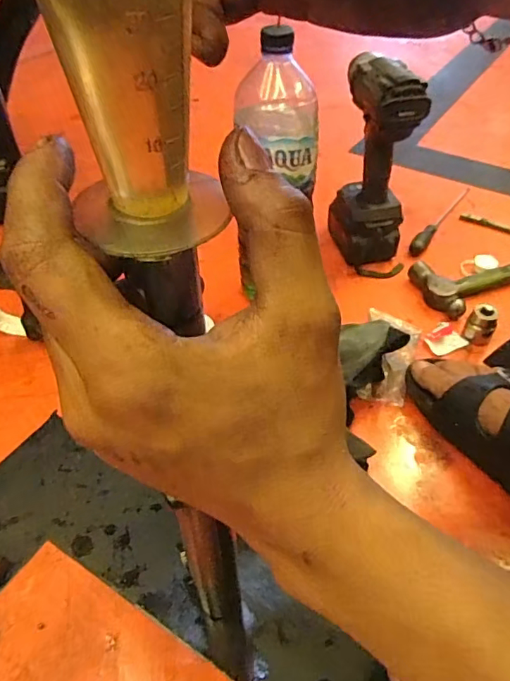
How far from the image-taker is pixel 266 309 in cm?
14.8

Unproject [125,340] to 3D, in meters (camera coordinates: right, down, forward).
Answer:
(-0.034, 0.000, 0.133)

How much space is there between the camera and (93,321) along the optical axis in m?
0.13

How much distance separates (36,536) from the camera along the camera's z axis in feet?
1.53

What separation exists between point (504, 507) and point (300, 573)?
0.40m

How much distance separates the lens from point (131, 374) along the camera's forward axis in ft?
0.43

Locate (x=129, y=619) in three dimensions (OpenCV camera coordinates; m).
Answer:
(-0.104, 0.231, 0.416)

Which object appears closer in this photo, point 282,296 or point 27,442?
point 282,296

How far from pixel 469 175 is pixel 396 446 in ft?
1.99

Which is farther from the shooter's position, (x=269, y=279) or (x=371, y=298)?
(x=371, y=298)

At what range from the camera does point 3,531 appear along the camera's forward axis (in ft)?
1.54

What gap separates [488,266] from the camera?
0.71 metres

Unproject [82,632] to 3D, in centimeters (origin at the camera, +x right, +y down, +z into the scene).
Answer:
(-14.1, 23.9, 41.1)

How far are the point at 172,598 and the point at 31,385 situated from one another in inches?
11.88

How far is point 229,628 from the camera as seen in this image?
41.1 cm

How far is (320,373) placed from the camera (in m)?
0.15

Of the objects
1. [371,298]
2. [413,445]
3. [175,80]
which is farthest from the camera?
[371,298]

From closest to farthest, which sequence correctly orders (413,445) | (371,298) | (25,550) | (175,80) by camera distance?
(175,80), (25,550), (413,445), (371,298)

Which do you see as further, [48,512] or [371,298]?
[371,298]

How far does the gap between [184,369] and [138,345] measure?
0.56 inches

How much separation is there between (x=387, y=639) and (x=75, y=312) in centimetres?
13.5

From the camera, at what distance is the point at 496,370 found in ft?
1.73
